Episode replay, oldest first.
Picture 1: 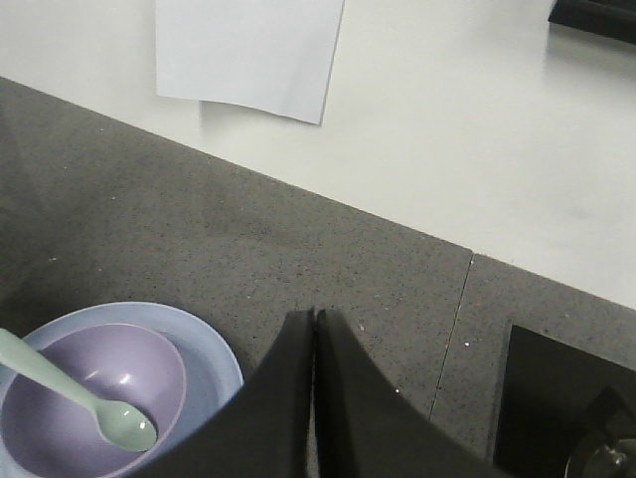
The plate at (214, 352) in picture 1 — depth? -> Roughly 456 mm.
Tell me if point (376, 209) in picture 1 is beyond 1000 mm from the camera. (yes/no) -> No.
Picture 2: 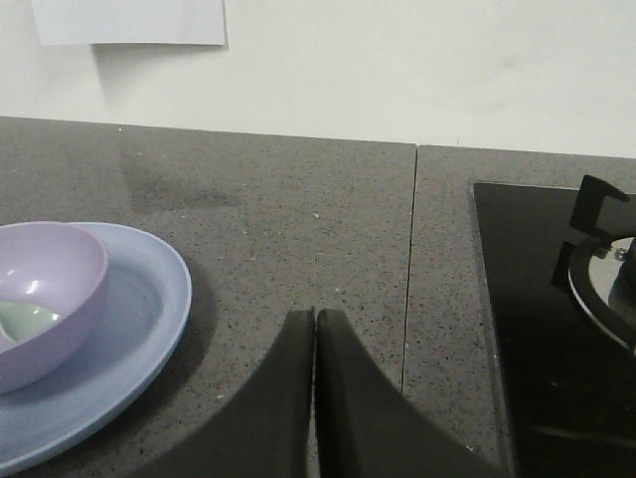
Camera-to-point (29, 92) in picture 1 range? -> Roughly 826 mm.
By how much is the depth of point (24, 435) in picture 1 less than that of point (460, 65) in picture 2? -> 178 mm.
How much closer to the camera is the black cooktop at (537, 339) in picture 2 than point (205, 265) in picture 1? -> 250 mm.
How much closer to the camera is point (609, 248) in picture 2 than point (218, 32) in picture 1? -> 187 mm.
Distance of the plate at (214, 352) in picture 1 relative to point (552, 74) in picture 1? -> Roughly 420 mm.
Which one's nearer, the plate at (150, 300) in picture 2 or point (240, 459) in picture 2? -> Point (240, 459) in picture 2.
